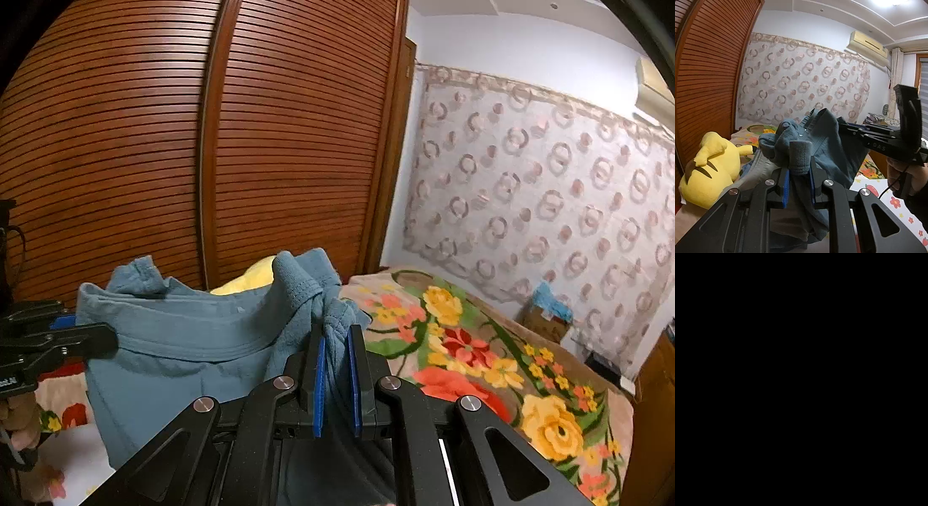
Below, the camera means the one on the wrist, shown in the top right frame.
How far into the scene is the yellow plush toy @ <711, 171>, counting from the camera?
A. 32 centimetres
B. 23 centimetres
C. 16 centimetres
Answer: A. 32 centimetres
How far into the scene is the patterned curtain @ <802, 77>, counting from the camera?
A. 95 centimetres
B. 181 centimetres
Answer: B. 181 centimetres
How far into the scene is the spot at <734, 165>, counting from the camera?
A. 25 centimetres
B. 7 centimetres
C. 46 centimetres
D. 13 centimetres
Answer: C. 46 centimetres
